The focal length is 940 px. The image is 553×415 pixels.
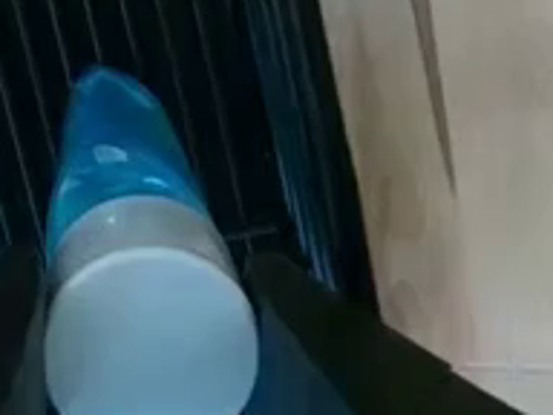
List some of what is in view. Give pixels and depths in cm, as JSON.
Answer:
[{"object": "white cap", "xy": [131, 292], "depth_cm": 9.0}]

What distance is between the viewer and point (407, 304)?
241 millimetres

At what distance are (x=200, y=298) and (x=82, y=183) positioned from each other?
3.2 centimetres

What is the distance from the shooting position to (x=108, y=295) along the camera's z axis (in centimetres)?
8.9

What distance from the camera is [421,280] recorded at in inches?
9.43

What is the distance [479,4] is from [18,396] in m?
0.178

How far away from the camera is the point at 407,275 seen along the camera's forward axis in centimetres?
23.9

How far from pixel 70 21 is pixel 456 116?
92 mm

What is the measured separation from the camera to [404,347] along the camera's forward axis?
8.5 centimetres

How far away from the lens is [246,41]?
8.33 inches

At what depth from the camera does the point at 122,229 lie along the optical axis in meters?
0.095

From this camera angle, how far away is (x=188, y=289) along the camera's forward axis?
0.091 meters

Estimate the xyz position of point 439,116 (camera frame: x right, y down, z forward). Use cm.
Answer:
(3.6, -2.2, 23.1)

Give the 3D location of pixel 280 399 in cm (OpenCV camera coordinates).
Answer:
(0.0, 1.7, 8.9)
